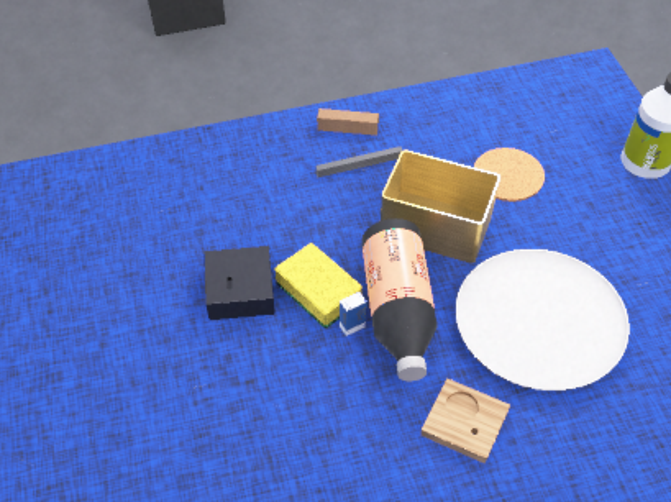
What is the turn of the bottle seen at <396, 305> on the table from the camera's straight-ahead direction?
5°
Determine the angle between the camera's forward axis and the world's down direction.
39°
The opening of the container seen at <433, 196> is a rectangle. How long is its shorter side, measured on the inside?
0.077 m
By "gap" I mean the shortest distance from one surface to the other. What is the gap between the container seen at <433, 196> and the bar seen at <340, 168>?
0.054 m
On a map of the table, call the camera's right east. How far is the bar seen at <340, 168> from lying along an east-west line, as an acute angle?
17°
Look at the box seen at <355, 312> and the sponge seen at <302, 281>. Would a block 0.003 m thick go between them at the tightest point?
yes
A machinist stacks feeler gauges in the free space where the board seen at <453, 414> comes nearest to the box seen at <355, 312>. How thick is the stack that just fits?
0.112 m
